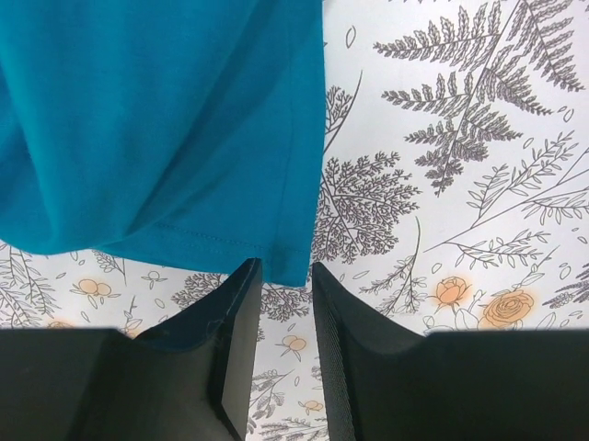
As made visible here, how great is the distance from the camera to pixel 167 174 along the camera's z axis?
14.4 centimetres

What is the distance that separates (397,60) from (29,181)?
0.149m

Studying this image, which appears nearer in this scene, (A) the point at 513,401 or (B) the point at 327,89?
(A) the point at 513,401

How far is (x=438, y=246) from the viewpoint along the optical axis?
7.03 inches

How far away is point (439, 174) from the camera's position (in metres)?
0.157

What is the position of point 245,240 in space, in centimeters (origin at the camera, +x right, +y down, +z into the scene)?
(-2.0, 0.8, 16.9)

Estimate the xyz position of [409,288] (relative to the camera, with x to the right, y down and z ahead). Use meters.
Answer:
(0.066, 0.034, 0.193)

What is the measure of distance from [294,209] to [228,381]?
0.102 m

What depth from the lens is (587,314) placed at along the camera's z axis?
8.15 inches

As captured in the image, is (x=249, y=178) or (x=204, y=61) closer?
(x=204, y=61)

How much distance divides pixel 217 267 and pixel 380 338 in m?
0.118

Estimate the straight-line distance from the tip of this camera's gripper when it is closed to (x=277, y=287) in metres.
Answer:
0.044

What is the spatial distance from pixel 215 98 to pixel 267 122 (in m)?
0.022

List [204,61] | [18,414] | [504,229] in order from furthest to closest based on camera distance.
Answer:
1. [504,229]
2. [204,61]
3. [18,414]

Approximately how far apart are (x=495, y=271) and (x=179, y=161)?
16.7 cm

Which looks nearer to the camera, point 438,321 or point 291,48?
point 291,48

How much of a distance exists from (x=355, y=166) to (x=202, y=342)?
0.361 ft

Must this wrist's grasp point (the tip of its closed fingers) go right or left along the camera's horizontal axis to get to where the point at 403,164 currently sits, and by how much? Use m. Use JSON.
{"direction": "right", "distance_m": 0.051}

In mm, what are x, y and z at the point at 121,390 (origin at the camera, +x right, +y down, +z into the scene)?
(-15, 16, 33)

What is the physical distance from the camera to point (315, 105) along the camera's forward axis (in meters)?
0.138

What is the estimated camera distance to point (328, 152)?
151 mm

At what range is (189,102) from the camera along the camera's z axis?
12.7cm

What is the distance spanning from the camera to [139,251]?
0.557 ft

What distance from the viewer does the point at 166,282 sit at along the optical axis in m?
0.188

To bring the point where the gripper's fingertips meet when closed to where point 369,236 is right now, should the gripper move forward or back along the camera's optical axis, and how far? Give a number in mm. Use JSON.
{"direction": "forward", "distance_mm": 25}

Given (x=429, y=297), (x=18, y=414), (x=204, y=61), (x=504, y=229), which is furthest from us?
(x=429, y=297)

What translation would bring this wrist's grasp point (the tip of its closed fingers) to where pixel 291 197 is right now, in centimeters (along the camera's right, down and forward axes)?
(0.3, -3.0, 1.1)
